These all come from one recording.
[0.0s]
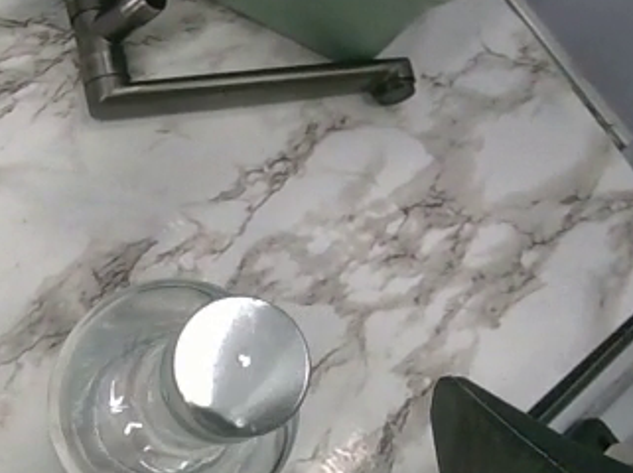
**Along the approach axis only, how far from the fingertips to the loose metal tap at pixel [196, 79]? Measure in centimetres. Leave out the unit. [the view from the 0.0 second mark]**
28

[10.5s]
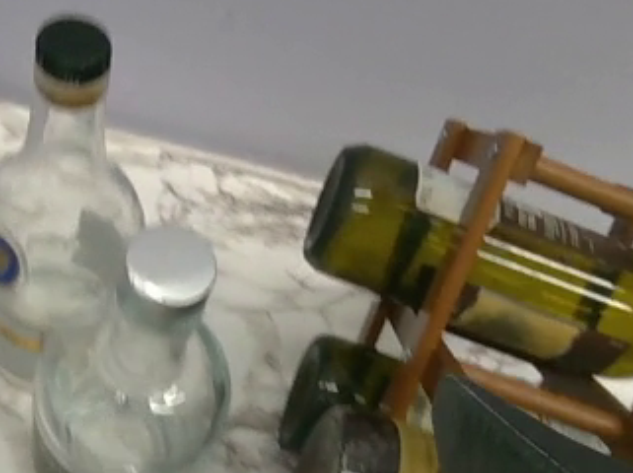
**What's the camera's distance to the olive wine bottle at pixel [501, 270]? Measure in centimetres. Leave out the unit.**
39

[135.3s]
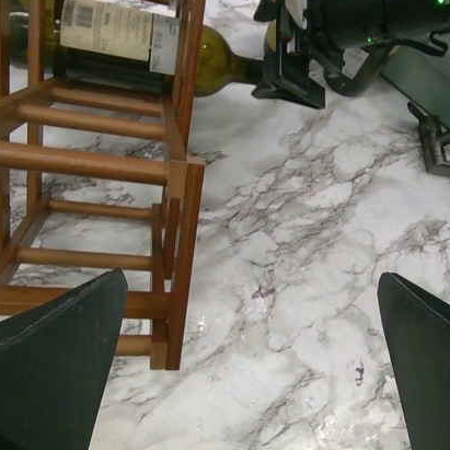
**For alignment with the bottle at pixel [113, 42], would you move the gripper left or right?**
left

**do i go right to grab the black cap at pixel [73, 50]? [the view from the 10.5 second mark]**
no

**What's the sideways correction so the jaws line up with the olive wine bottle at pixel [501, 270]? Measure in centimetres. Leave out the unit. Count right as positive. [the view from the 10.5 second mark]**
+14

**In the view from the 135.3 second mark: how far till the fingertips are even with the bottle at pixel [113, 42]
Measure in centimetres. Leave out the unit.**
30

